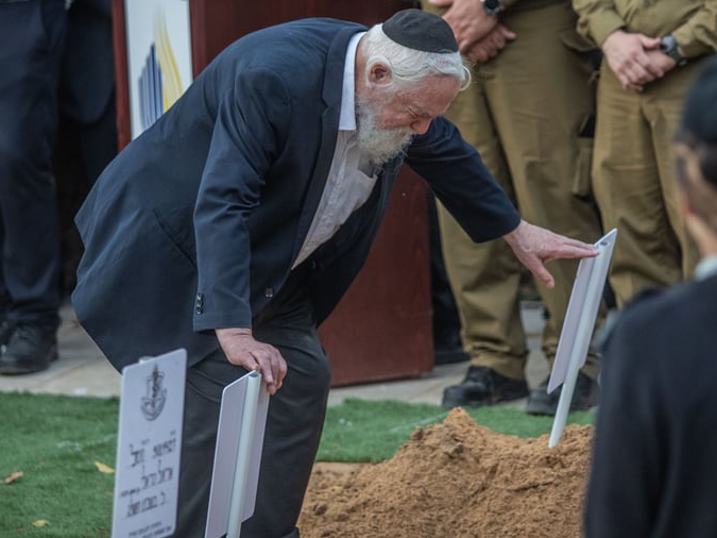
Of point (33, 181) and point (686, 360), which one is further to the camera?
point (33, 181)

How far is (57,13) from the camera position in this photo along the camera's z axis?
567 inches

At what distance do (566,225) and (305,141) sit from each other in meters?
4.63

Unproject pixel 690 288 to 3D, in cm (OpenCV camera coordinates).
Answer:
(47, 3, 439)

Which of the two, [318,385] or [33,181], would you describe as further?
[33,181]

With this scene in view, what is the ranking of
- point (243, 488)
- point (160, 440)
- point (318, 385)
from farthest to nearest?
point (318, 385)
point (243, 488)
point (160, 440)

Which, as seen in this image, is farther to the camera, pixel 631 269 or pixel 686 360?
pixel 631 269

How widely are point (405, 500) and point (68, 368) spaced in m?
4.48

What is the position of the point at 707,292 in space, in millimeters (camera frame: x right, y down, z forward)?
(494, 34, 4351)

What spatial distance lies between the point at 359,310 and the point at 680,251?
1612 mm

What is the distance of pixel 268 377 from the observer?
24.8 ft

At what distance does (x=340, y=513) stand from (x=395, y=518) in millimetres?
285

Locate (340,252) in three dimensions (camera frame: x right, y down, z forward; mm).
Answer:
(-54, -49, 9204)

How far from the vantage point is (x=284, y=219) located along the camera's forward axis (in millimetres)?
8604

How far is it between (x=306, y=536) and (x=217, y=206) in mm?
2381

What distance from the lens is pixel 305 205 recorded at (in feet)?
28.1

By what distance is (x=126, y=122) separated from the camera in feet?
44.6

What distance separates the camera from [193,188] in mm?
8660

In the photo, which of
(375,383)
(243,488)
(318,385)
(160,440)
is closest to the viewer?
(160,440)

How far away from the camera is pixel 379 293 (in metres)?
13.6

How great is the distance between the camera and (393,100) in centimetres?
836

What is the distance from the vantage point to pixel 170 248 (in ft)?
28.4

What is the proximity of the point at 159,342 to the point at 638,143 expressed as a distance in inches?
153
